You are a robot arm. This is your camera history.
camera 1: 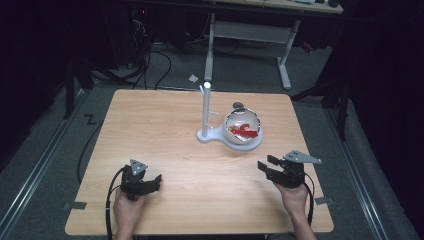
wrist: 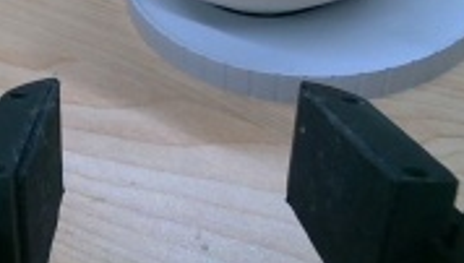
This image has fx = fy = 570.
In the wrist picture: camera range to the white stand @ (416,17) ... 9.4 inches.
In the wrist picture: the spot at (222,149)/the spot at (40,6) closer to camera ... The spot at (222,149).
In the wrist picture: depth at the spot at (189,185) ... 8.1 inches.
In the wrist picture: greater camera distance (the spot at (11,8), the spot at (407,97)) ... The spot at (11,8).
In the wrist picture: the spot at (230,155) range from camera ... 8.4 inches.
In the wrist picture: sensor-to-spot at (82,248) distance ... 7.5 inches.
